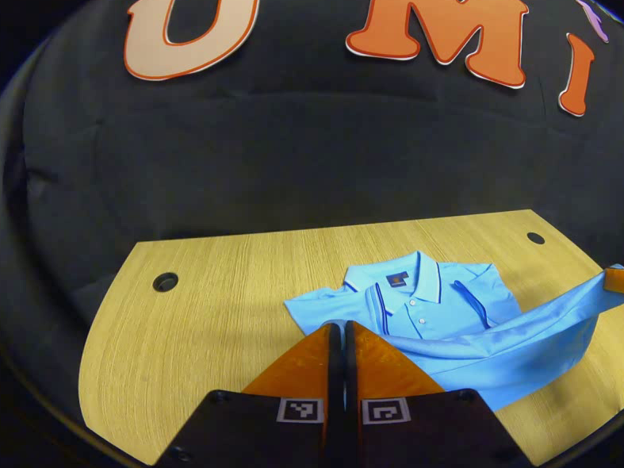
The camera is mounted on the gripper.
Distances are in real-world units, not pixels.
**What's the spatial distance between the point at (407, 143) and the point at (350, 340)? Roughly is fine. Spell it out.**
Forty-four centimetres.

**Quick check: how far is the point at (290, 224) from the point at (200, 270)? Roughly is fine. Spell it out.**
Twenty-two centimetres.

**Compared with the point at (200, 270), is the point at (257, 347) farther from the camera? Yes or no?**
No.

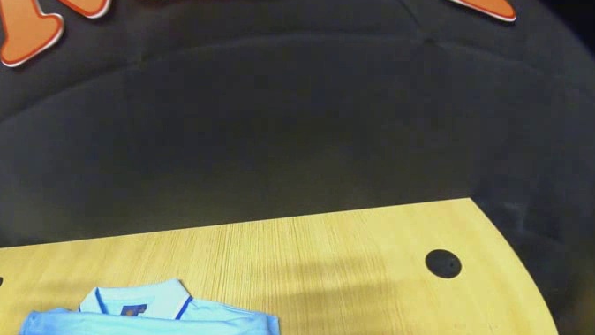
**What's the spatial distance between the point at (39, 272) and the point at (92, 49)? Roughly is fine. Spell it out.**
Forty-five centimetres.

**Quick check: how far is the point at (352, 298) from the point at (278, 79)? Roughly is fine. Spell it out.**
Twenty-eight centimetres.

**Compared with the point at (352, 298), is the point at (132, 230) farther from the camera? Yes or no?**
Yes.

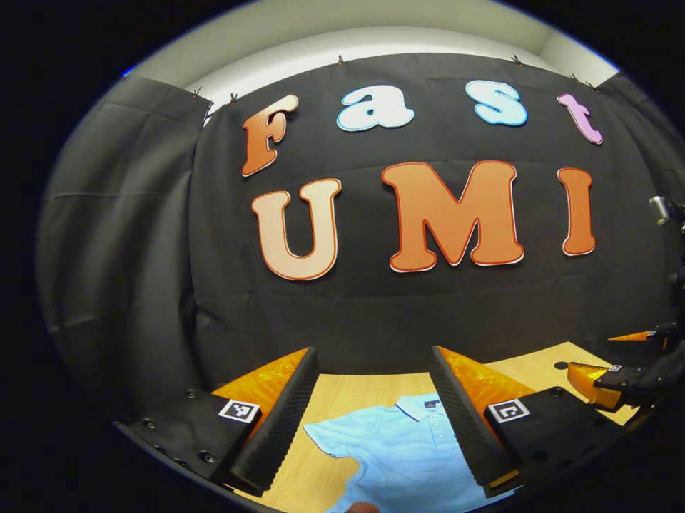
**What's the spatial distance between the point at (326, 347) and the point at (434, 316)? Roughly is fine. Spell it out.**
Thirty-six centimetres.

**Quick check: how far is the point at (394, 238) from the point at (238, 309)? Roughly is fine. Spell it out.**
Fifty-seven centimetres.

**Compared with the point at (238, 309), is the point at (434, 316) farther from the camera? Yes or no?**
No.

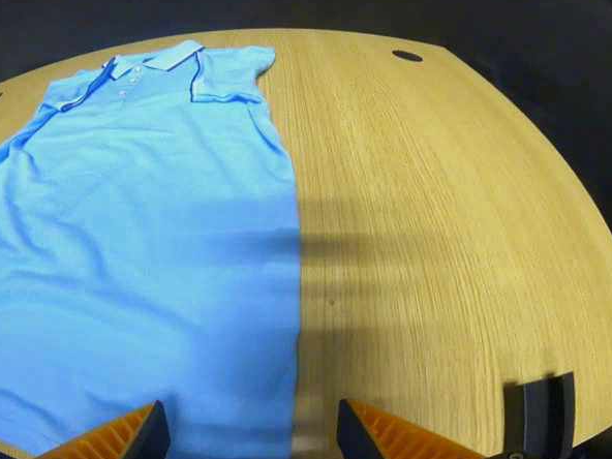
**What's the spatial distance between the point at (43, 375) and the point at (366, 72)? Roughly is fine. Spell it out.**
Fifty centimetres.

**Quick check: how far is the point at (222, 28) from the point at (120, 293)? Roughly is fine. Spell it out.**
Sixty-two centimetres.

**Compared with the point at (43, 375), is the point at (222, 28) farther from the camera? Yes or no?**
Yes.

